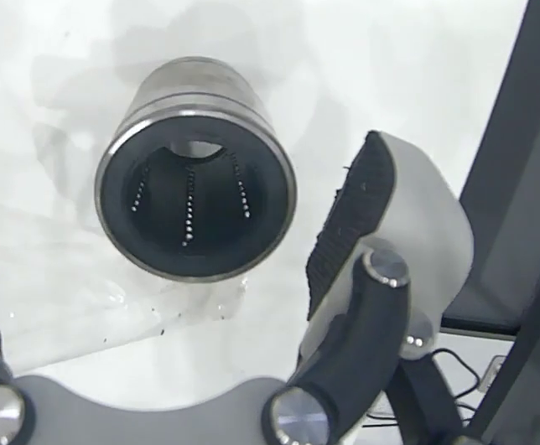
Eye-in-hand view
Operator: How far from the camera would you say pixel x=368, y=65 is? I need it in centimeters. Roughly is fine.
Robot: It's about 15 cm away.
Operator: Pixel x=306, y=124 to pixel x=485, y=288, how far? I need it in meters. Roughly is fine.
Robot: That's roughly 0.96 m.
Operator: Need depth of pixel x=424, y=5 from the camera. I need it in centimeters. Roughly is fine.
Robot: Looks like 14 cm.
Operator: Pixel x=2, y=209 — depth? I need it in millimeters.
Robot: I'd estimate 163 mm.
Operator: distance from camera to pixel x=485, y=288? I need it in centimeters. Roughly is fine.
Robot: Somewhere near 100 cm.
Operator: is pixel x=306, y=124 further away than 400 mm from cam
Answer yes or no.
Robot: no
